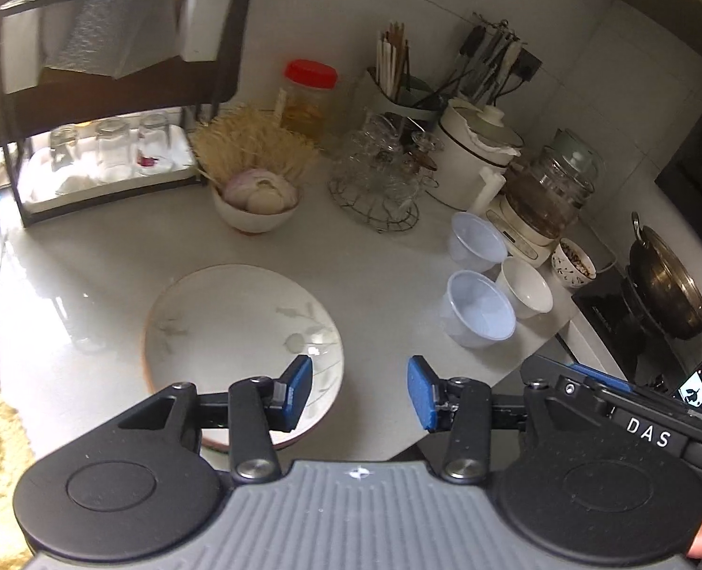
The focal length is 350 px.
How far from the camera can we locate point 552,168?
23.29 inches

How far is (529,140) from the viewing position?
1153 millimetres

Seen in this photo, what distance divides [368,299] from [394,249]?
0.394 ft

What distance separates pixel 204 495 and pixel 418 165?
50.2 cm

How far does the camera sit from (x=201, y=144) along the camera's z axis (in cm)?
38.6

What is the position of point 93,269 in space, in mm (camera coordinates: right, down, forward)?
(-302, -17, 335)

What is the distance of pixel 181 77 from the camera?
14.53 inches

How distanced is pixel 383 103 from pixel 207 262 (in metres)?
0.437

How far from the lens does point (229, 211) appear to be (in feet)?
1.298

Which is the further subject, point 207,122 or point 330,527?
point 207,122

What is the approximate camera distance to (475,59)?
65.5cm

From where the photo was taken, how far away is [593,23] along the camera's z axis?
0.748 m

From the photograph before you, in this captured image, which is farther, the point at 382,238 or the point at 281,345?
the point at 382,238

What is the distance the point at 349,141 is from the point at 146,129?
0.314m

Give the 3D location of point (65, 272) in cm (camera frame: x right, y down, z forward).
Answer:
(-33.7, -1.4, 31.6)

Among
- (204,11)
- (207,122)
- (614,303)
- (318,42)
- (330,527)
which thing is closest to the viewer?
(330,527)

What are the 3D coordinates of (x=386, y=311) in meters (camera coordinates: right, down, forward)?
(0.046, 0.035, 0.462)

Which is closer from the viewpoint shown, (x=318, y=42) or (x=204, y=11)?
(x=204, y=11)

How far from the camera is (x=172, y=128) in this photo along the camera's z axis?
45.1 centimetres

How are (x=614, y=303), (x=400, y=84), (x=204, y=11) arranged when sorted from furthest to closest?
1. (x=614, y=303)
2. (x=400, y=84)
3. (x=204, y=11)

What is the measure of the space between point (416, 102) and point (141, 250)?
1.886 feet

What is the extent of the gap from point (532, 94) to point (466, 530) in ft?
4.203

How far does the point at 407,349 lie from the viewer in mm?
436
